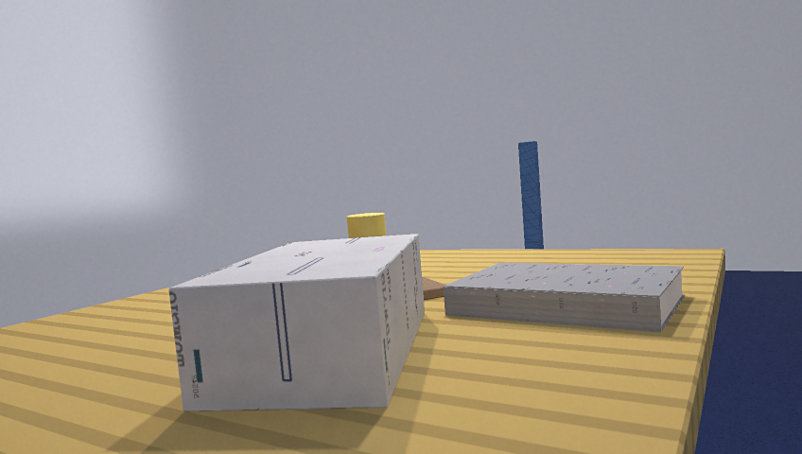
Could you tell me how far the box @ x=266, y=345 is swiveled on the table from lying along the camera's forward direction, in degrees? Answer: 9 deg
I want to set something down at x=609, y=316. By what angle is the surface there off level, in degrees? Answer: 90 deg
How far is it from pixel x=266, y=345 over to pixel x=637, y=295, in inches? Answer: 10 in
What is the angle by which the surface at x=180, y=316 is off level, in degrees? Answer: 90 deg
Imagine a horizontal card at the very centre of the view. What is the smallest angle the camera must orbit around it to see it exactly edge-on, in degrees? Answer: 5 deg
